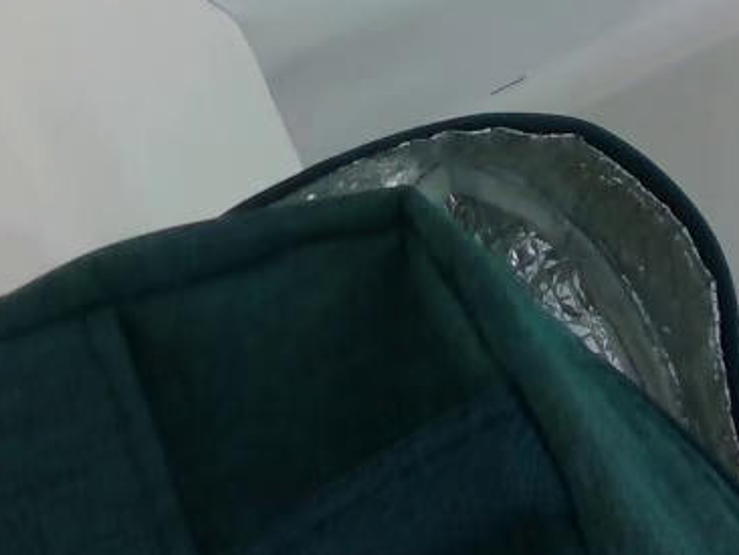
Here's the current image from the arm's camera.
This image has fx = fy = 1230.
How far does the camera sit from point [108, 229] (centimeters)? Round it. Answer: Its depth is about 51 centimeters.
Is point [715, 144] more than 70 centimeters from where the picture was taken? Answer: Yes
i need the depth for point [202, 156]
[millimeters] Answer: It's about 678 millimeters away.
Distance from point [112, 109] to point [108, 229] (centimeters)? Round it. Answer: Somewhere around 9 centimeters.
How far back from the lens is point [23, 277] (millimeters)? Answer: The camera is 428 millimeters from point [23, 277].
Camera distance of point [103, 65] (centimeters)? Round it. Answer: Depth: 59 centimeters.
